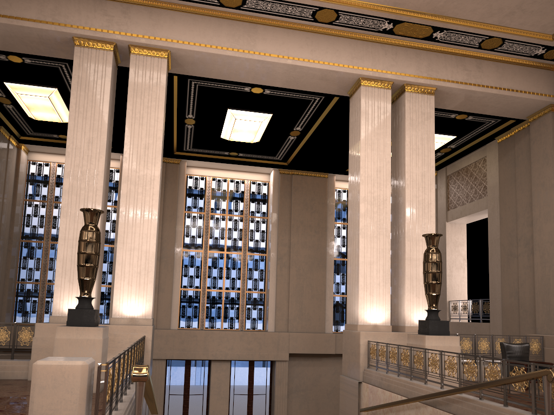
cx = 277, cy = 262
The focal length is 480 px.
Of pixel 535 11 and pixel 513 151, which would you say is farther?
pixel 513 151

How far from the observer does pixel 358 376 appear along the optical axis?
9.29 meters

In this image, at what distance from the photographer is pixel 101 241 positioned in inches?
359

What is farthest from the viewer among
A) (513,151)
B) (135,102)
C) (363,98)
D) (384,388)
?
(513,151)

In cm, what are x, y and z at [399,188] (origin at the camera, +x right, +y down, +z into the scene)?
(269, -161, 1048)

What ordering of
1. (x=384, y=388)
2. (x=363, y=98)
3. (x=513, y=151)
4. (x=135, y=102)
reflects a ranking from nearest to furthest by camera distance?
1. (x=384, y=388)
2. (x=135, y=102)
3. (x=363, y=98)
4. (x=513, y=151)

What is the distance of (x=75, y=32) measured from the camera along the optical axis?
891 cm

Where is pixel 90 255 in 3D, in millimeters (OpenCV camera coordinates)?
(-2888, -106, 7363)

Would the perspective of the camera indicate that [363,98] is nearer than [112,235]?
Yes

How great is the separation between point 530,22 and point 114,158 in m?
12.5

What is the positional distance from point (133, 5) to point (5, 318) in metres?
10.0

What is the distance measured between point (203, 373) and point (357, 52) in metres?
10.6

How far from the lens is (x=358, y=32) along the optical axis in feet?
33.1

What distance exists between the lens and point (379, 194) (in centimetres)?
1005

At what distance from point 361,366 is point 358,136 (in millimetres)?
4821

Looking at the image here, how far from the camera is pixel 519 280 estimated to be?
1212 centimetres

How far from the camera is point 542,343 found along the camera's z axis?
10622mm

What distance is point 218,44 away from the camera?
948 cm

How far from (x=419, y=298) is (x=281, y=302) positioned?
22.6ft

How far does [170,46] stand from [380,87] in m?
4.45

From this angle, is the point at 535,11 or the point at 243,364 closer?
the point at 535,11

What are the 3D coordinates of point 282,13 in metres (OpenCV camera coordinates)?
(0.10, -4.98, 9.54)

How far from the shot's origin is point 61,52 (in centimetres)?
960
